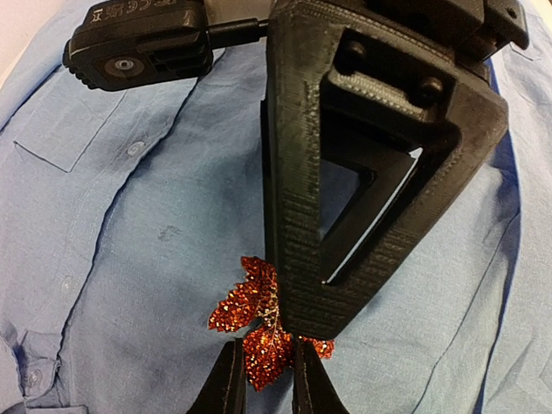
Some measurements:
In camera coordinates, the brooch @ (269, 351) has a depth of 3 in.
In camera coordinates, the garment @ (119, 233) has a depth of 5 in.
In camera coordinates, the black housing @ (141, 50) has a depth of 3 in.
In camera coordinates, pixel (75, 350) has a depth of 5 in.
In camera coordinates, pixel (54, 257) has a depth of 5 in.
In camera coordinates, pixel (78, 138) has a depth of 7 in.
